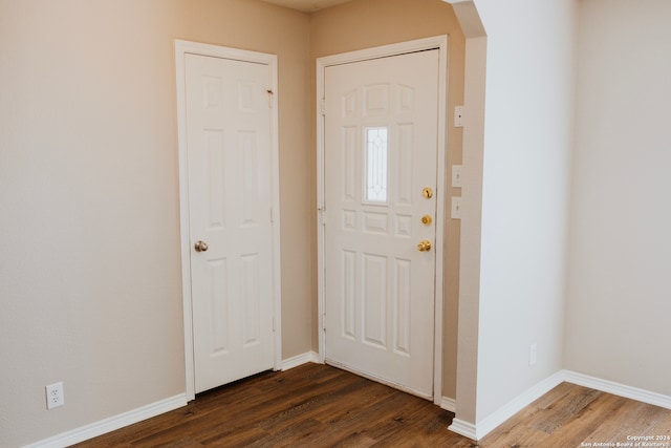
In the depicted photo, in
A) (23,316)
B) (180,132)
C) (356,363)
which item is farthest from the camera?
(356,363)

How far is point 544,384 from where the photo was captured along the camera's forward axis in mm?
3447

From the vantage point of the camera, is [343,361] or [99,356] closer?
[99,356]

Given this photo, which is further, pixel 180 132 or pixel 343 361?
pixel 343 361

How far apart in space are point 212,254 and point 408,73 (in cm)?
161

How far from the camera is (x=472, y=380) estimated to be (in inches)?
113

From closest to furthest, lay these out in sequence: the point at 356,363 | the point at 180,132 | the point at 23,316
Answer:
the point at 23,316 → the point at 180,132 → the point at 356,363

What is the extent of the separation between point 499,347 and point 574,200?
45.0 inches

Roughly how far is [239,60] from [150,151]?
0.83 meters

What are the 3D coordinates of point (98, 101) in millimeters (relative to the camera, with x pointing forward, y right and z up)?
(2816, -1211, 625)

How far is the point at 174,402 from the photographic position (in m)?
3.23

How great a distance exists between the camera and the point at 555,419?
10.1 feet

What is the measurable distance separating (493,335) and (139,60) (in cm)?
240

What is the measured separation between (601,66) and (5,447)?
3827 mm

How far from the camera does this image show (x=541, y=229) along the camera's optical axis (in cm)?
329

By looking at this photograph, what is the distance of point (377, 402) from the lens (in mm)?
3330

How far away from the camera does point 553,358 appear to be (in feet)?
11.6

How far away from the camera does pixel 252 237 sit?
3.60 m

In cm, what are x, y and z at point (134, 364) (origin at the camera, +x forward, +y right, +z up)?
(305, -111, -78)

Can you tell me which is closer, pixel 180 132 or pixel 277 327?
pixel 180 132

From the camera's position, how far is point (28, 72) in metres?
2.59

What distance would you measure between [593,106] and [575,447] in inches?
78.1

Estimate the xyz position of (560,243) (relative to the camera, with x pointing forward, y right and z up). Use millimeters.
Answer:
(3480, 1417, -126)
